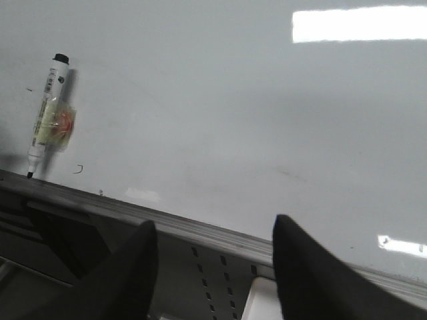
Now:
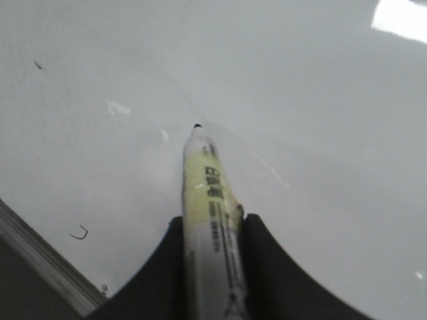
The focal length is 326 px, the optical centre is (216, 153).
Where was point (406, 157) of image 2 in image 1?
[216, 52]
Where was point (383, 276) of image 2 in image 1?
[225, 109]
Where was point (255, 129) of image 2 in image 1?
[150, 70]
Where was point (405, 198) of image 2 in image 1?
[221, 70]
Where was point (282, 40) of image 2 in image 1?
[148, 24]
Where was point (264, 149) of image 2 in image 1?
[157, 78]
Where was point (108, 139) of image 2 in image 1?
[78, 111]
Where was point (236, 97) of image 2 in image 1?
[136, 59]
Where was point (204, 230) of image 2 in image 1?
moved
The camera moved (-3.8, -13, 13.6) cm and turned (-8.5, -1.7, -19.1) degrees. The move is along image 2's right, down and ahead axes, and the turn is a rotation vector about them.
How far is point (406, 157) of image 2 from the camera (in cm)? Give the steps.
In image 1: (216, 52)
Lens distortion: small
Without the rotation = (216, 52) rotated by (8.5, 1.7, 19.1) degrees = (269, 4)
Disparity in y = 4 - 157 = -153 px
Pixels from centre = 4 - 153 = -149 px
Depth = (focal length · move down - pixels from centre · move ahead) / disparity = (326 · (-13) - (-149) · 13.6) / (-153) = (-4238 - (-2026.4)) / (-153) = -2211.6 / (-153) = 14.5 cm
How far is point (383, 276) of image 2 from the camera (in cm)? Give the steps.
In image 1: (225, 109)
Lens distortion: small
Without the rotation = (225, 109) rotated by (8.5, 1.7, 19.1) degrees = (257, 66)
Disparity in y = 66 - 276 = -210 px
Pixels from centre = 66 - 153 = -87 px
Depth = (focal length · move down - pixels from centre · move ahead) / disparity = (326 · (-13) - (-87) · 13.6) / (-210) = (-4238 - (-1183.2)) / (-210) = -3054.8 / (-210) = 14.5 cm
